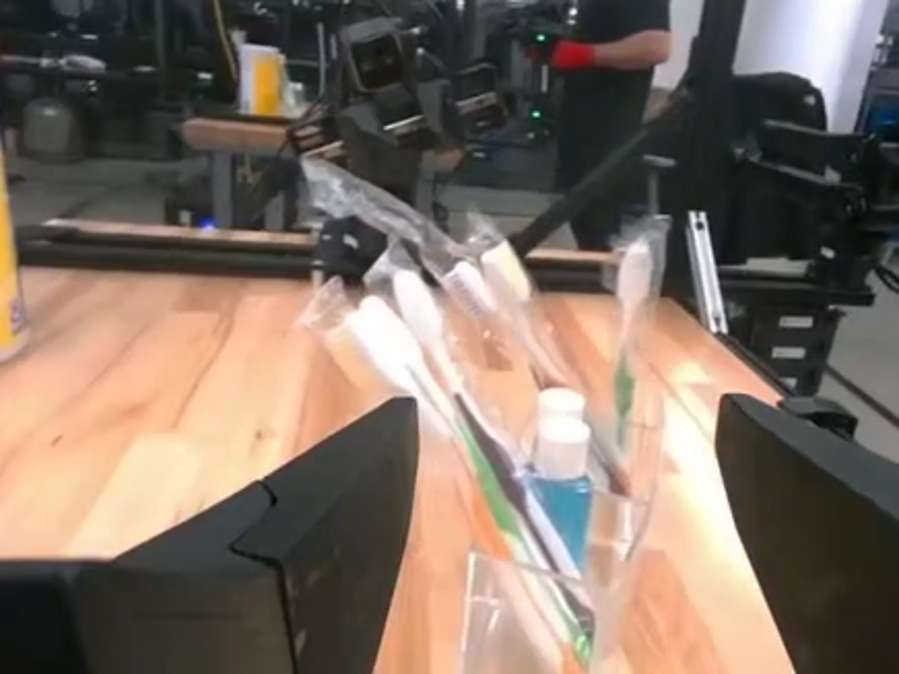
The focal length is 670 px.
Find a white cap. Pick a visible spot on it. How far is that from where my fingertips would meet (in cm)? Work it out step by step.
Where the fingertips would meet: at (577, 426), depth ≈ 11.0 cm
White cap: at (563, 433), depth ≈ 30.5 cm
Forward = object depth − fingertip depth = 30.5 − 11.0 = 19.5 cm
Right of the fingertips ≈ 1.2 cm
Down from the fingertips ≈ 3.8 cm
Total distance = √(forward² + right² + down²) = √(19.5² + 1.2² + 3.8²) = 19.9 cm
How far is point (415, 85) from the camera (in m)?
0.546
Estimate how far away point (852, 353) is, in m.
3.032
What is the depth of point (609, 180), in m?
0.749
